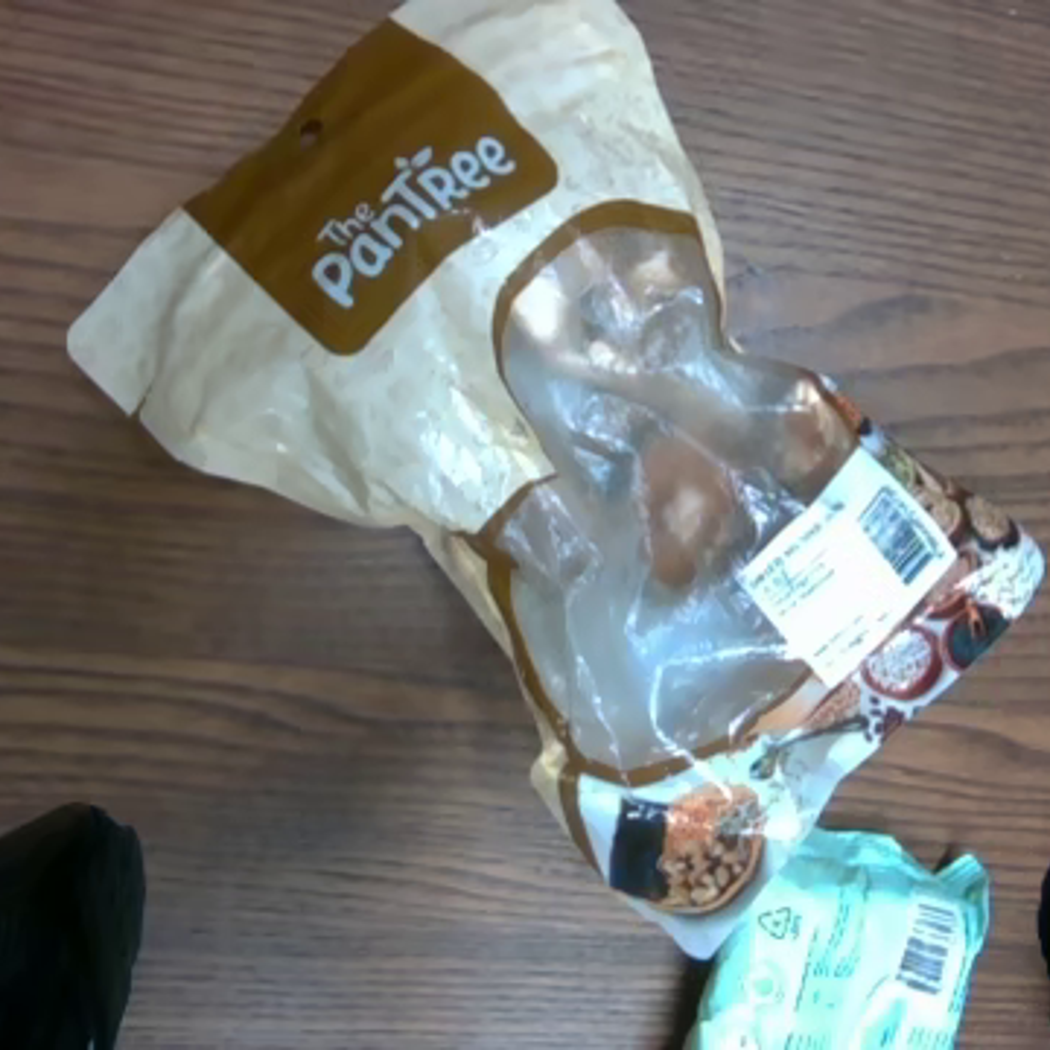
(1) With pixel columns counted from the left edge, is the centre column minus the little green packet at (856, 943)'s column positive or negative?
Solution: negative
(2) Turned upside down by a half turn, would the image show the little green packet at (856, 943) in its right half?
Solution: no
